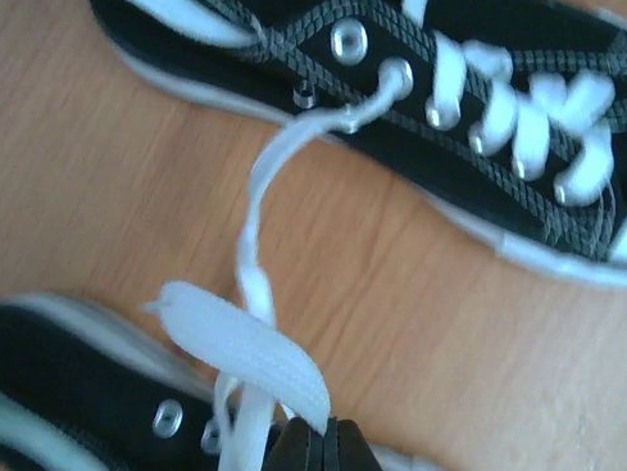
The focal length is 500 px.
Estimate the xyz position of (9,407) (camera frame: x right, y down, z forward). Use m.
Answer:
(-0.097, 0.055, 0.157)

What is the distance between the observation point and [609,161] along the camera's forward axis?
6.16 inches

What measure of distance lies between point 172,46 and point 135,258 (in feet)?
0.270

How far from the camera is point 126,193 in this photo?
0.672 ft

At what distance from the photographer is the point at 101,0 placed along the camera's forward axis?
0.599 feet

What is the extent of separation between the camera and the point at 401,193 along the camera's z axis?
201 millimetres

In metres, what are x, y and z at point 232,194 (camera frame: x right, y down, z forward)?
(-0.032, -0.016, 0.203)

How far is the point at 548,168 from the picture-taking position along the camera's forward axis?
0.516 feet

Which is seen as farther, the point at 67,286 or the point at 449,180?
the point at 67,286

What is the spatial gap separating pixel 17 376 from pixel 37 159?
0.295 ft

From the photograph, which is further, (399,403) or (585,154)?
(399,403)

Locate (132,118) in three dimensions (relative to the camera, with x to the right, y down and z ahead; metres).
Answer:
(-0.073, -0.047, 0.206)

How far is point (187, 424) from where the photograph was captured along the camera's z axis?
166mm

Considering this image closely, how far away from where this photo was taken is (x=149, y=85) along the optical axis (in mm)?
206

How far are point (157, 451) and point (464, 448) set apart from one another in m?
0.119

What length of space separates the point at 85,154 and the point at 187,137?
4.3 centimetres

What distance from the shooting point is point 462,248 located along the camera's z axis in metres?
0.200

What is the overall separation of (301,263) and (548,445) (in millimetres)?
124

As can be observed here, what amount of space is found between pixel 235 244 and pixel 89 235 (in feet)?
0.197

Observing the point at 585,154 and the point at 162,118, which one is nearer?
the point at 585,154

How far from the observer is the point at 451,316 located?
0.199 m
